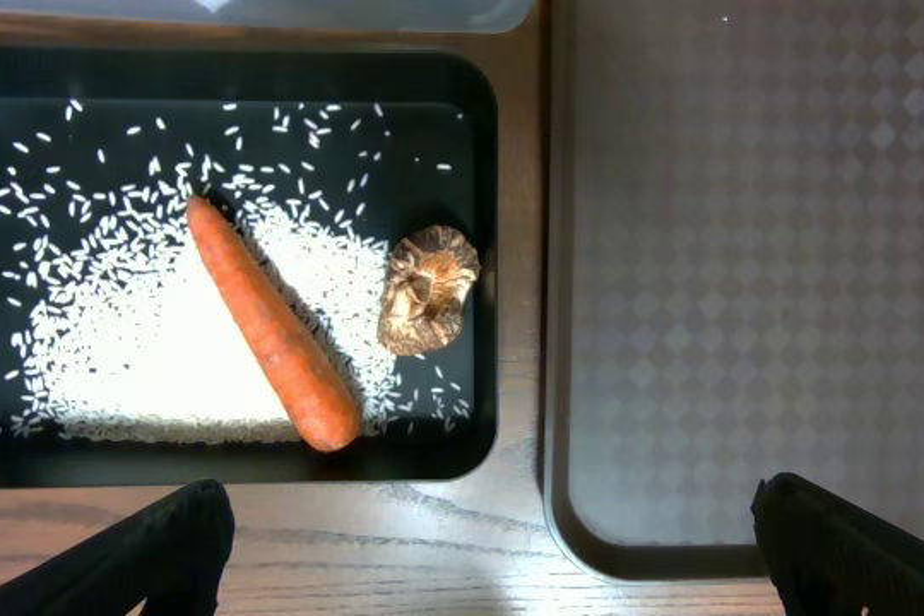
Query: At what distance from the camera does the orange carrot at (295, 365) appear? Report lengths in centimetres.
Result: ~25.3 cm.
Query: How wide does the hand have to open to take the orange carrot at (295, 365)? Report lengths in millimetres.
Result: ~25 mm.
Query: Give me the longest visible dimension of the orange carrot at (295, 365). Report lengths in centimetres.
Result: ~13.7 cm.
